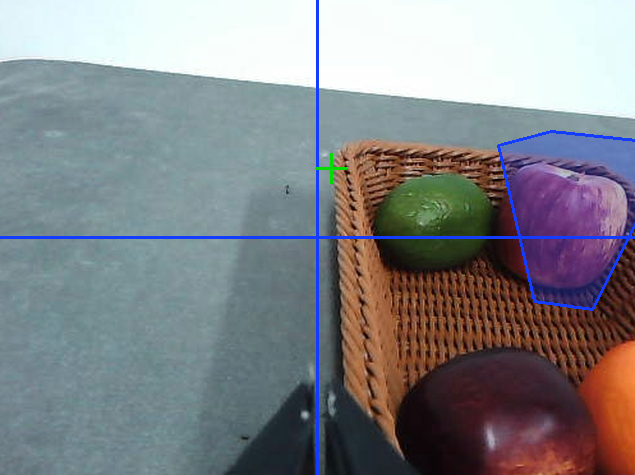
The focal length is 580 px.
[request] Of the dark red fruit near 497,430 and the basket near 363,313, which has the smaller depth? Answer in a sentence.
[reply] Between the dark red fruit near 497,430 and the basket near 363,313, the lens is nearest to the dark red fruit.
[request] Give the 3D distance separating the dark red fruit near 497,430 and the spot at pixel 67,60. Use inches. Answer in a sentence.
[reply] The actual distance between the dark red fruit near 497,430 and the spot at pixel 67,60 is close to 27.2 in.
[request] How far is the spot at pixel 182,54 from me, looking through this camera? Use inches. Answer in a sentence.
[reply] In this image, the depth of the spot at pixel 182,54 is roughly 27.8 in.
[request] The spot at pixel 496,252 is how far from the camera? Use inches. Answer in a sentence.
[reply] From the lens, the spot at pixel 496,252 is about 14.5 in away.
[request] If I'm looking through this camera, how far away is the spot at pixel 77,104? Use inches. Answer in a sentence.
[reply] The picture puts the spot at pixel 77,104 at a depth of 23.4 in.
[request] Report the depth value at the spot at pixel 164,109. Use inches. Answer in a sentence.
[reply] The distance between the lens and the spot at pixel 164,109 is 23.9 in.
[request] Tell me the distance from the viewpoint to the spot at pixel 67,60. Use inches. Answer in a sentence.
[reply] Measured from the camera, the spot at pixel 67,60 is 28.0 in away.
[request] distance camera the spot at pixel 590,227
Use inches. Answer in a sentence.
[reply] Along the camera's viewing axis, the spot at pixel 590,227 is 12.7 in out.
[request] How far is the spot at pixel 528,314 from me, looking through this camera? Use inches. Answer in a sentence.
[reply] In this image, the depth of the spot at pixel 528,314 is roughly 13.2 in.
